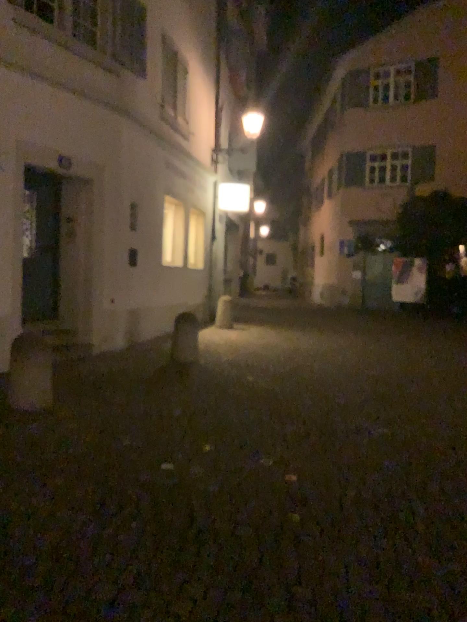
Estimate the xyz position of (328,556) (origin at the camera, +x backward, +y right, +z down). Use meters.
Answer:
(-2.70, 0.49, 1.29)

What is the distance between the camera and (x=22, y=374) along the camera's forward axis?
15.6 ft

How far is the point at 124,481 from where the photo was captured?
342 centimetres

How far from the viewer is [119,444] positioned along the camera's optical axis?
4031 mm

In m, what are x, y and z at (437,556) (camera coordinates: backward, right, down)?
(-2.77, 1.08, 1.32)

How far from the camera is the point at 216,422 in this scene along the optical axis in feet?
15.4

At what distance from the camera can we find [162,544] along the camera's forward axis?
8.95 feet

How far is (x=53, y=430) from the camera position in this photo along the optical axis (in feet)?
13.8

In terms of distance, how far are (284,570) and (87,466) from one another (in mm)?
1637

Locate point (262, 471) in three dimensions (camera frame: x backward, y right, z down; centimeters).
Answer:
(-371, 21, 118)

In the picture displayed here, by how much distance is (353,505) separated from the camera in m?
3.28

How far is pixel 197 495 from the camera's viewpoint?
129 inches

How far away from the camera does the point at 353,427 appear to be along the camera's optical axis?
4.82 m

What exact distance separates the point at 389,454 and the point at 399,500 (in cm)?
84
